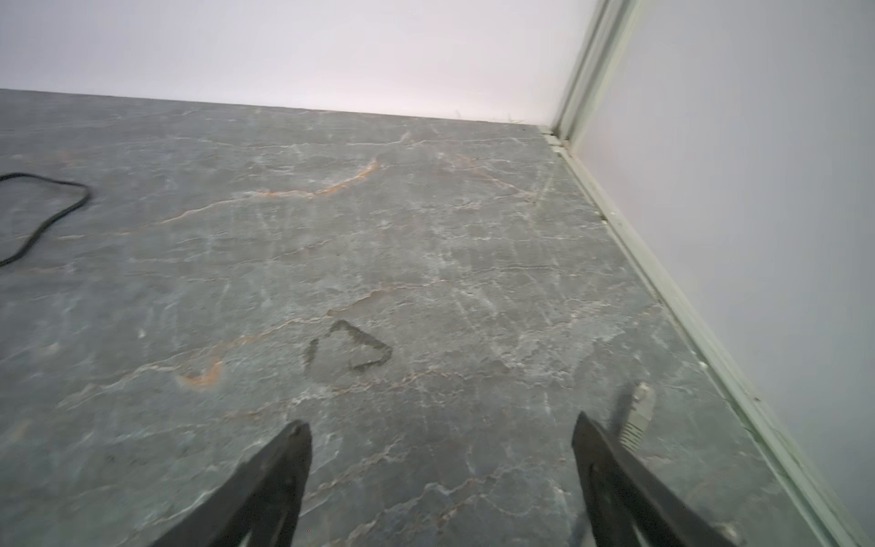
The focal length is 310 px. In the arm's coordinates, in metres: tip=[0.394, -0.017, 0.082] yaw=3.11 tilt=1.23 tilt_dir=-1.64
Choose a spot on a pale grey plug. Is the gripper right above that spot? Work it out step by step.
Pale grey plug: at (636, 411)
Going straight down, the gripper lands at: (424, 485)
Error right in the image ≈ 0.117 m
Error up in the image ≈ 0.032 m
Image right, in the arm's axes = (cos(yaw), sin(yaw)) = (cos(3.11), sin(3.11)) = (-1.000, 0.032)
Image up, in the arm's axes = (-sin(yaw), cos(yaw)) = (-0.032, -1.000)
Move = error right · image right + error up · image up = 0.117 · (-1.000, 0.032) + 0.032 · (-0.032, -1.000) = (-0.118, -0.028) m
Target = tip + move = (0.394, -0.017) + (-0.118, -0.028) = (0.276, -0.045) m
Length of the move = √((-0.118)² + (-0.028)²) = 0.121 m
Lined up (within 0.02 m)? 0.121 ≥ 0.02, so no
